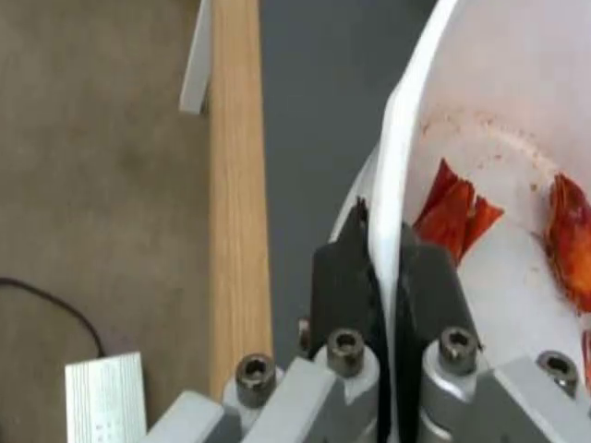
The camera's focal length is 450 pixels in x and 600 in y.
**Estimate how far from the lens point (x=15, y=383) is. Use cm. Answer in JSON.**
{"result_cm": 88.7}

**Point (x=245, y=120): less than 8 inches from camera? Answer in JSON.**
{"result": false}

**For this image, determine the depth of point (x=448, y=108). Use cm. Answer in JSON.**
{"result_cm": 18.8}

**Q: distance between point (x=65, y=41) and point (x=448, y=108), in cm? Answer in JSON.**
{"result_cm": 119.6}

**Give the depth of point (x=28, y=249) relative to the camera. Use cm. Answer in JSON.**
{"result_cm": 97.8}

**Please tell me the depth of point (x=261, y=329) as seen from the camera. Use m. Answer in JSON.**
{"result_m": 0.274}

